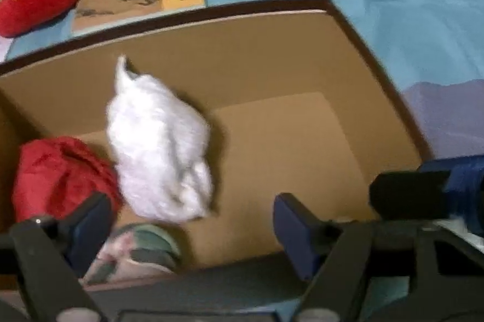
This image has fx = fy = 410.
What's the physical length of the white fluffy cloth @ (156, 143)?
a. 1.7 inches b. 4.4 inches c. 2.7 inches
b.
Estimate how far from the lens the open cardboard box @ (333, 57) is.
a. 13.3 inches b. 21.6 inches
a.
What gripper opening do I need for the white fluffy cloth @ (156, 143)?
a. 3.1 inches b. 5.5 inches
a.
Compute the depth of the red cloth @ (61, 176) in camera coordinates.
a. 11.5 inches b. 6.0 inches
a.
